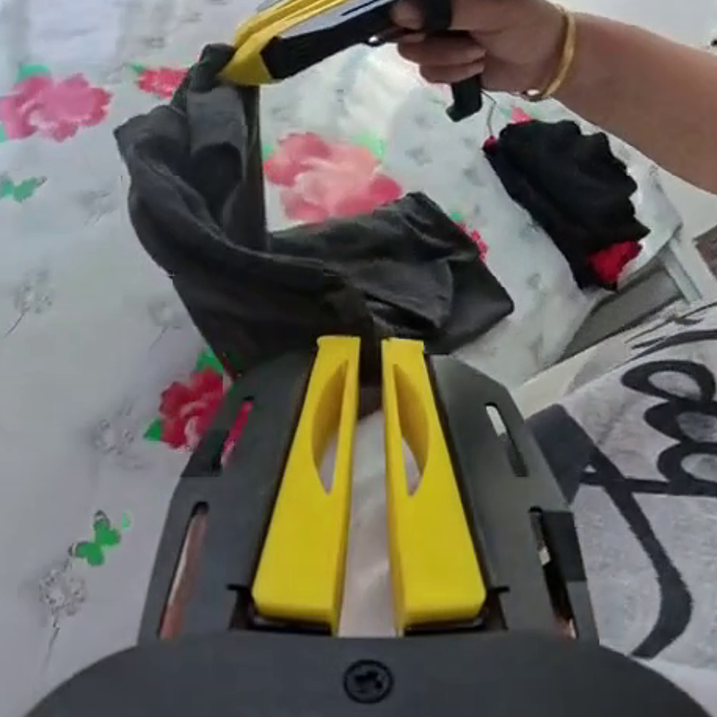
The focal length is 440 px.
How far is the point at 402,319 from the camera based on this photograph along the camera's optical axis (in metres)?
0.435

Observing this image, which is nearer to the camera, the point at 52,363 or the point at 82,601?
the point at 82,601

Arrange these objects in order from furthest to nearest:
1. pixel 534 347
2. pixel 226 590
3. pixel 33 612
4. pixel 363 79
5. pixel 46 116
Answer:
pixel 363 79 > pixel 534 347 > pixel 46 116 > pixel 33 612 > pixel 226 590

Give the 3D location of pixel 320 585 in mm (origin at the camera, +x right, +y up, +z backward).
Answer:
(-6, -36, -64)

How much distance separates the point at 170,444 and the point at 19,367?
12.7 cm

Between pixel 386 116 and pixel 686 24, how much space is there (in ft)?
3.289

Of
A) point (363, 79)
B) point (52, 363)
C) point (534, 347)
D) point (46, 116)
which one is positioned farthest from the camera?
point (363, 79)

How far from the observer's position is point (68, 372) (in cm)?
28.4

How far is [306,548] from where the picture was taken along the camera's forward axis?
7.0 cm

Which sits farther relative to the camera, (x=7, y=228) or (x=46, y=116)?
(x=46, y=116)

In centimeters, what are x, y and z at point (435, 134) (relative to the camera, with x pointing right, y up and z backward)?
(13.4, 39.8, -71.3)

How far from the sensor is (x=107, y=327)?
313mm

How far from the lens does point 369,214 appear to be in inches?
18.63

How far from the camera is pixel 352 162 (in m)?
0.555

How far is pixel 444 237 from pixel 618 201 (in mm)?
400

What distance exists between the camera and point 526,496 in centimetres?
7.7

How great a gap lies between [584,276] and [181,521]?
78.9 centimetres

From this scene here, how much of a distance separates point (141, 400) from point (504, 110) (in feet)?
3.461

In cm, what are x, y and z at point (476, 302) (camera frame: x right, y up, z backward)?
(14.4, 6.9, -52.3)

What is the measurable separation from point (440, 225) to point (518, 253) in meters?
0.198

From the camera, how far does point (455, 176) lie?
26.39 inches

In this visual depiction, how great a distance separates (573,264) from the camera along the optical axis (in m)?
0.710

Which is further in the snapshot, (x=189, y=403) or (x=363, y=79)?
(x=363, y=79)
